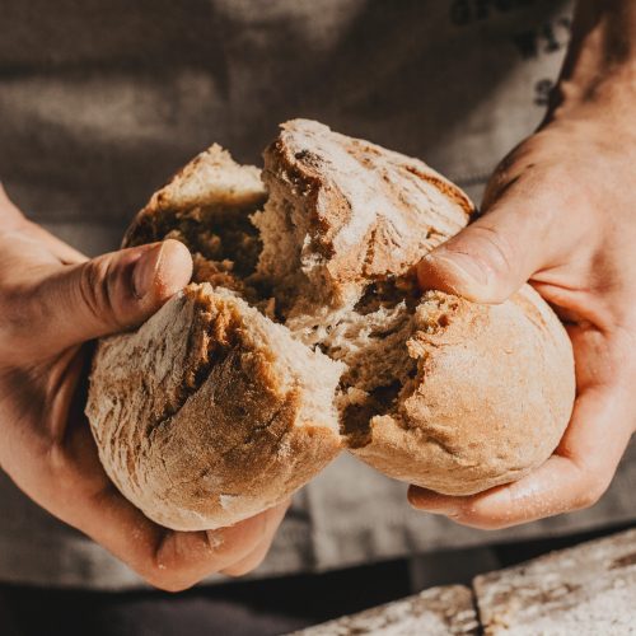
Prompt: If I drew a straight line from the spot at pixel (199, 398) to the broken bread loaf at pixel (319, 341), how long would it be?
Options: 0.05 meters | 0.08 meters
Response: 0.05 meters

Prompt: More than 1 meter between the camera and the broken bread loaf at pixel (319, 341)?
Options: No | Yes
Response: No

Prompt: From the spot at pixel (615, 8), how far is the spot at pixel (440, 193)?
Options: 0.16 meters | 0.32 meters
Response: 0.16 meters

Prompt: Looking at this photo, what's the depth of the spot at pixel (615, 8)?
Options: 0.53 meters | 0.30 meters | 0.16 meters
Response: 0.53 meters

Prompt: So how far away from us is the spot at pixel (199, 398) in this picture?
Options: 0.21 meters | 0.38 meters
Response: 0.38 meters

